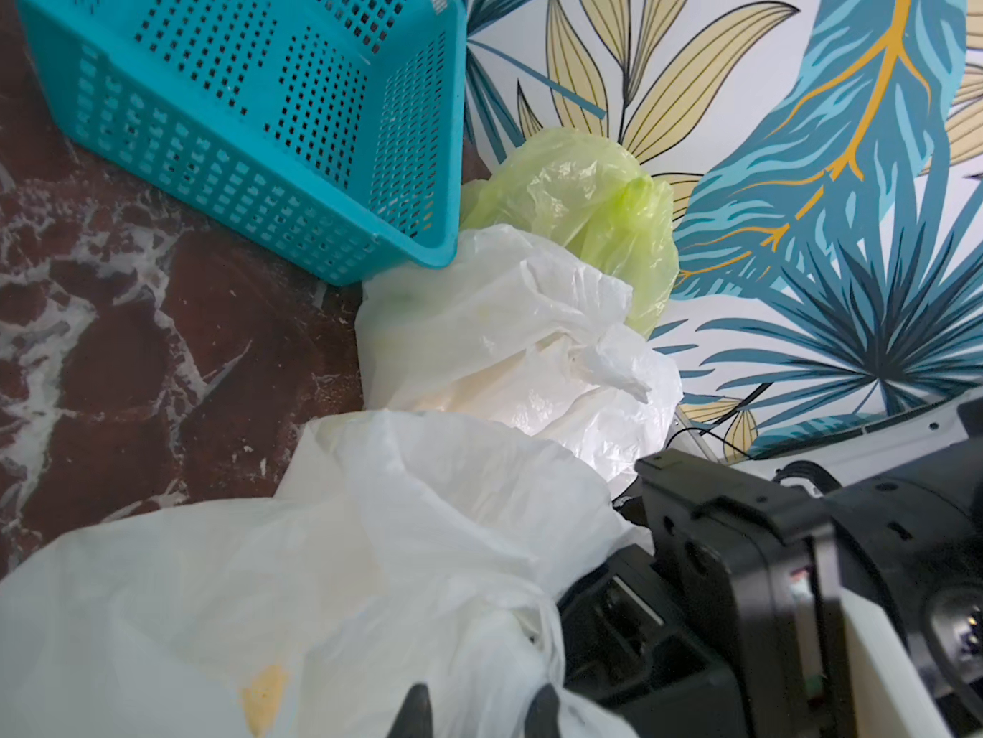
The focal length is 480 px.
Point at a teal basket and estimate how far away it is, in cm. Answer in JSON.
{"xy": [283, 110], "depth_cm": 41.7}
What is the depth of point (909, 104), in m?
0.496
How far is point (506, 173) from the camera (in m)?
0.446
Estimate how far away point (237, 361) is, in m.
0.321
